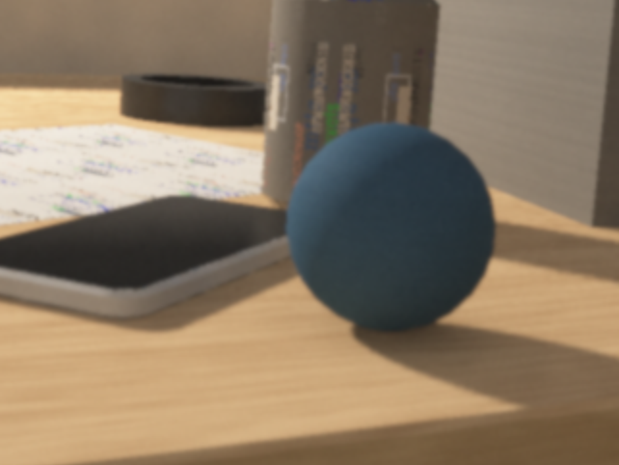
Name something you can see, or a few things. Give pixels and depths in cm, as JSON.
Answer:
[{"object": "jar", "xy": [346, 53], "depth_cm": 48.5}]

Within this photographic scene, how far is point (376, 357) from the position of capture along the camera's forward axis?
1.071ft

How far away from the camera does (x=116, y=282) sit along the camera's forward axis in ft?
1.141

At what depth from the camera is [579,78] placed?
1.774ft

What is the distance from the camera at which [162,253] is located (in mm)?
387

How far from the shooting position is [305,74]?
0.492 m

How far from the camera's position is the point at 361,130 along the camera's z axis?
341mm

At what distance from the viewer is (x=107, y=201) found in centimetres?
50.9

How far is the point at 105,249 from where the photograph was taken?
1.268 feet
